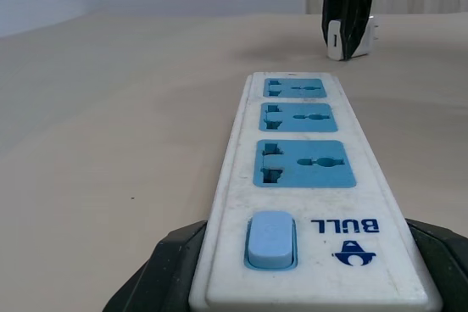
- Which one is more in the foreground, the blue switch or the charger?
- The blue switch
